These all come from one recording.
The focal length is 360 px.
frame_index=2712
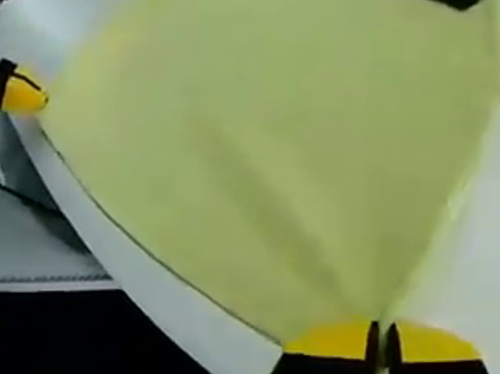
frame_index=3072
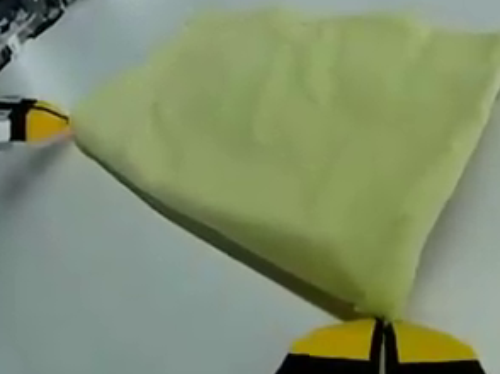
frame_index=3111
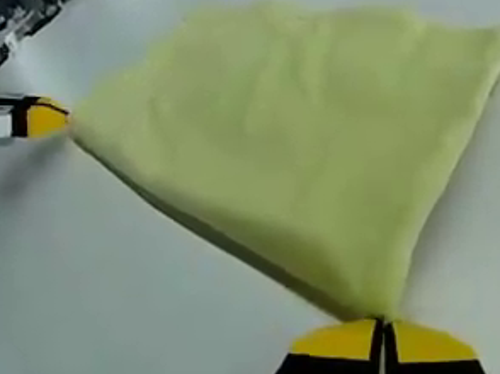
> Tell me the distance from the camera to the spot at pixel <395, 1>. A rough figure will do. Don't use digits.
eleven inches
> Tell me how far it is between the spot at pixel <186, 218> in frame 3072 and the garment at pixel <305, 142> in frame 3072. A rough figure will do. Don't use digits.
three inches
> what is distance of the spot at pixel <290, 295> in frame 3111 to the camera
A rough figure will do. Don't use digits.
six inches
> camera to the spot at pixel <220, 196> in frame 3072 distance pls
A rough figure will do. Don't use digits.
eight inches
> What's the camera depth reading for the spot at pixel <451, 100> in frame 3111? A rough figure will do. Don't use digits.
six inches
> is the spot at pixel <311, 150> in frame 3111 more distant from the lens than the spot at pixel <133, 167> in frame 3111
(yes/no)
no
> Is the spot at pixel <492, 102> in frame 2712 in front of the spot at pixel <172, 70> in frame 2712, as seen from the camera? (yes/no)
yes
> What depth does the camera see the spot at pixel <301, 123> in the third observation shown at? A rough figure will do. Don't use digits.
eight inches
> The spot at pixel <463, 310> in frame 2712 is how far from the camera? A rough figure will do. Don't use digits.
four inches
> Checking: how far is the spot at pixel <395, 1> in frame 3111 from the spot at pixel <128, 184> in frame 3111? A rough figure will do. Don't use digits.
eleven inches
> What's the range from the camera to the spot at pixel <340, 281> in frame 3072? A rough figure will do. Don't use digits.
five inches
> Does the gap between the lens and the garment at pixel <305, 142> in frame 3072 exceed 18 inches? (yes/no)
no
